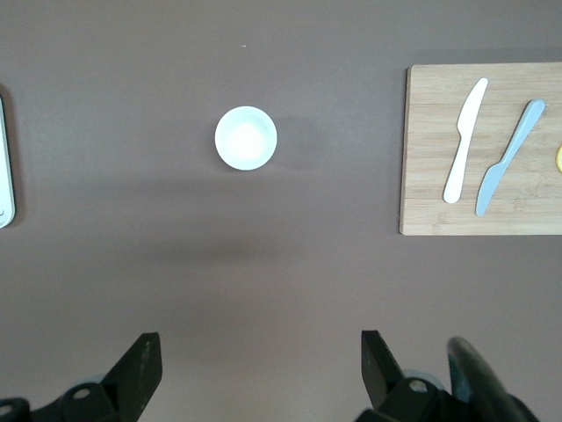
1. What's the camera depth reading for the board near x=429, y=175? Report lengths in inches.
19.1 inches from the camera.
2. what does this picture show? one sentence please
it's a top-down view of a grey surface with a small white round dish, a wooden board with two knives on it, and black gripper parts at the bottom.
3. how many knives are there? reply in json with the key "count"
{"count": 2}
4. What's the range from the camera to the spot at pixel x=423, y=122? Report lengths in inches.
Its depth is about 18.6 inches.
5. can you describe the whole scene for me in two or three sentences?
a plain grey surface is seen from above, with a small round white dish near the middle and a wooden board on the right holding a white knife and a light blue knife. a bit of something yellow shows at the right edge on the board, and part of a pale, rounded object pokes in at the left edge. dark gripper parts are visible along the bottom.
